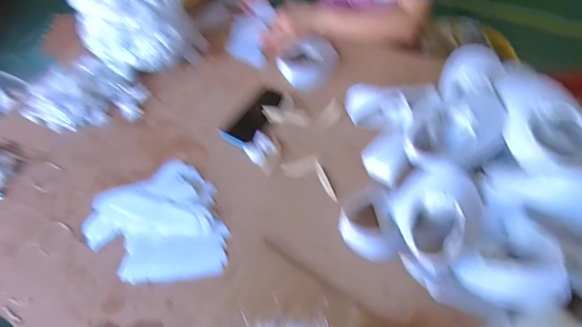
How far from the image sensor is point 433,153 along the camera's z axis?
60.5cm

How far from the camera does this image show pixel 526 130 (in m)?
0.587

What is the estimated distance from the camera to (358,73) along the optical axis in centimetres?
100.5

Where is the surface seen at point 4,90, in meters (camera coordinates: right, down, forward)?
(-0.889, -0.228, 1.220)

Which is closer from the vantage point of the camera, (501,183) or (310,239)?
(501,183)

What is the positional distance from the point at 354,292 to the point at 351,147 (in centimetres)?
27.0

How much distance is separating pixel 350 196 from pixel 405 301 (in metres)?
0.191

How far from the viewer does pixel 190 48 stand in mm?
864

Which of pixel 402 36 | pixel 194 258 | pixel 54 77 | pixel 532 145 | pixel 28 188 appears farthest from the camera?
pixel 402 36

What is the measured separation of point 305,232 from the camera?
672mm

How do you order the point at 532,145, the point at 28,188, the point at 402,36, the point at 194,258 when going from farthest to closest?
the point at 402,36
the point at 28,188
the point at 194,258
the point at 532,145

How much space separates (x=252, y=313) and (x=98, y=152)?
1.465ft

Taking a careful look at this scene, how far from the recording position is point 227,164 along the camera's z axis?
2.444ft

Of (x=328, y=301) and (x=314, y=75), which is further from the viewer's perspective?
(x=314, y=75)

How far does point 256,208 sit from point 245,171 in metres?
0.080

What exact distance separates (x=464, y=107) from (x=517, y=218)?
17.9 centimetres

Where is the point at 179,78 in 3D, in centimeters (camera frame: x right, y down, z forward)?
(-24.2, -18.3, 85.0)

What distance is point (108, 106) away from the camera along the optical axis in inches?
32.30

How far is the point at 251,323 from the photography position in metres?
0.581

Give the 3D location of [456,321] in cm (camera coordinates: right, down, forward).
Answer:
(23.9, 22.8, 56.8)

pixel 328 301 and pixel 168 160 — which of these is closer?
pixel 328 301

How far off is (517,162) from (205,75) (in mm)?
619

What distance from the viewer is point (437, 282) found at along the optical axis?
54.6 cm
